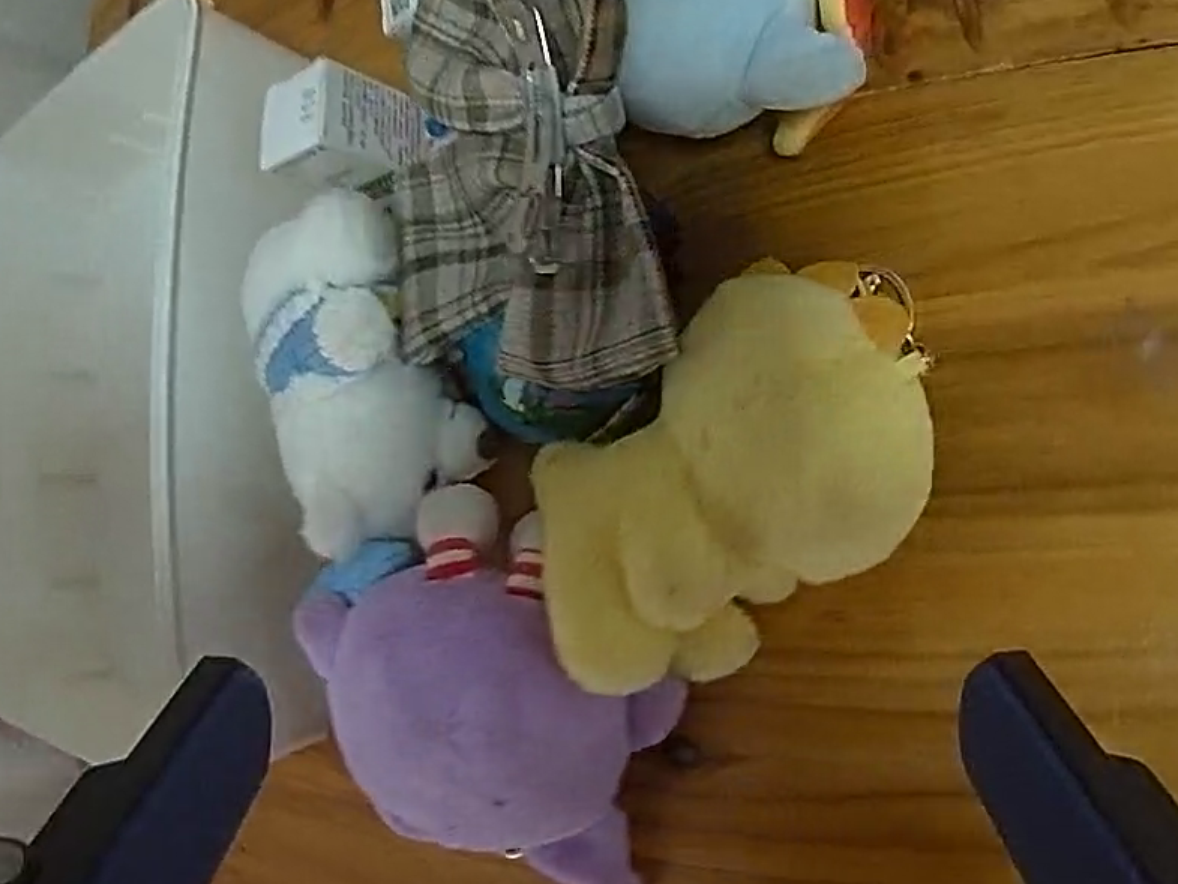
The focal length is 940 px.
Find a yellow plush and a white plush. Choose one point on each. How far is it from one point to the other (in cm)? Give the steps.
Yellow plush: pixel (781, 469), depth ≈ 21.3 cm
White plush: pixel (372, 426), depth ≈ 26.9 cm
Offset across the image ≈ 11.0 cm
Depth offset = 26.9 − 21.3 = 5.6 cm
Straight-line distance = √(offset across the image² + depth offset²) = √(11.0² + 5.6²) = 12.3 cm
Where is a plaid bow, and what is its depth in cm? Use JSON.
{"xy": [522, 218], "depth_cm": 23.9}
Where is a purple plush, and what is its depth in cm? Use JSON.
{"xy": [464, 733], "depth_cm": 23.1}
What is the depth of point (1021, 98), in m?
0.238
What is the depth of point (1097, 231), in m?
0.225
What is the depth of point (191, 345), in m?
0.293
